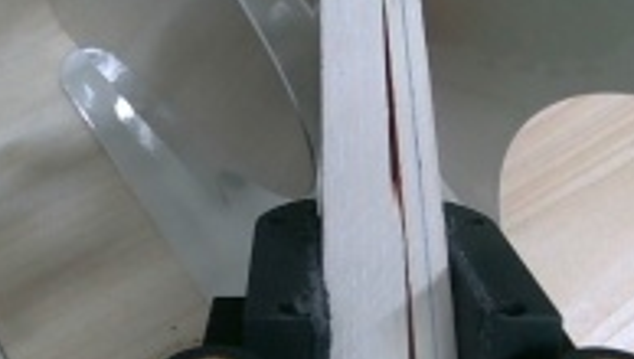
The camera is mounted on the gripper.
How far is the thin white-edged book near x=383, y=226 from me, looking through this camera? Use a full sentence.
The range from the camera to the thin white-edged book near x=383, y=226 is 9.0 cm.
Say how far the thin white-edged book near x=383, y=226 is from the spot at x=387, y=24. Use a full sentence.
distance from the thin white-edged book near x=383, y=226 to the spot at x=387, y=24 is roughly 3.4 cm
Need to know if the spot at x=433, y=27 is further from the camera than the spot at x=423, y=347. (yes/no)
yes
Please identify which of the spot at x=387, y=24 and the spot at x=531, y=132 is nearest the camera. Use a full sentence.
Of the spot at x=387, y=24 and the spot at x=531, y=132, nearest the camera position is the spot at x=387, y=24.
